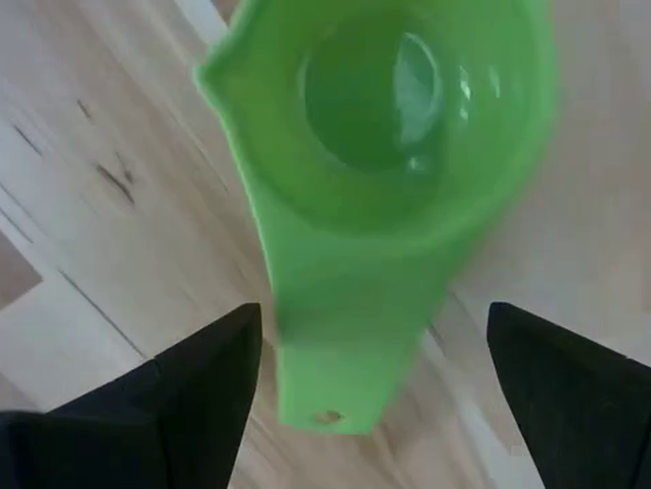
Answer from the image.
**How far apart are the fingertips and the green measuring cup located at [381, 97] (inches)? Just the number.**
2.4

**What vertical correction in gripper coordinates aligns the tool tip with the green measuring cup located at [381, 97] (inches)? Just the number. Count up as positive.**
2.1

